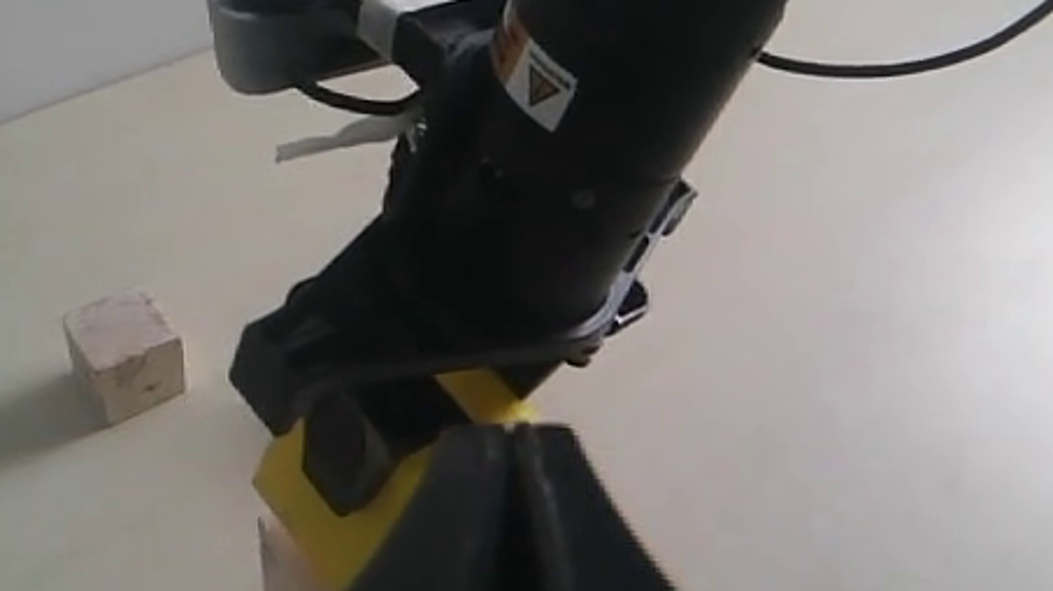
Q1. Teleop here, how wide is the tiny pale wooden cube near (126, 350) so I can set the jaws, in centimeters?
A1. Just about 4.7 cm.

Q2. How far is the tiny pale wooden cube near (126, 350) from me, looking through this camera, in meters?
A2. Depth: 0.507 m.

